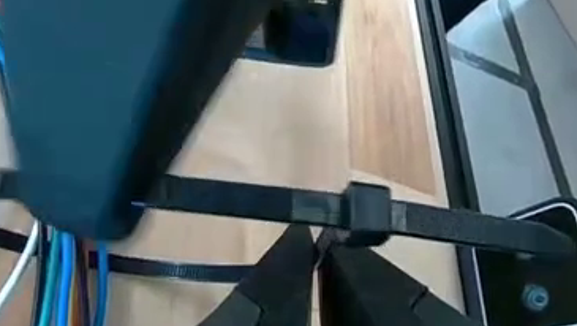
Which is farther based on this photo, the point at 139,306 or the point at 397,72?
the point at 397,72

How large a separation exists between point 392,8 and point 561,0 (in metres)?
2.53

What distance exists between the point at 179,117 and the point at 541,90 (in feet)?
7.37

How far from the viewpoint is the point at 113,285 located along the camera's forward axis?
0.14 meters

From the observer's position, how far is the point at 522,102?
1.94 metres

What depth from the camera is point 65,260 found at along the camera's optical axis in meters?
0.13

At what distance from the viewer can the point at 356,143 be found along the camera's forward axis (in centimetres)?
21.5

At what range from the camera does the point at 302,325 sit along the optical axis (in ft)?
0.21

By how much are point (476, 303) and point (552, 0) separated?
104.71 inches

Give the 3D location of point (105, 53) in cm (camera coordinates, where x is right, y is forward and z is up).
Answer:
(-2.3, 6.3, 1.4)

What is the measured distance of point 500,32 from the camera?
2110 millimetres

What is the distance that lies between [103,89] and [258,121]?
130 millimetres

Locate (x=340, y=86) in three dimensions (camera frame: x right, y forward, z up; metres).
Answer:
(0.023, 0.227, 0.034)

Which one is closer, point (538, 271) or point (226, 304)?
point (226, 304)

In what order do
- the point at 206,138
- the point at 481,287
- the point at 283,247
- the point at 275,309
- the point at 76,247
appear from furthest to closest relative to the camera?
the point at 481,287
the point at 206,138
the point at 76,247
the point at 283,247
the point at 275,309

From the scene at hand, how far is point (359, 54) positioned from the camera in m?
0.24

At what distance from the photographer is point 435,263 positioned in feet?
0.67
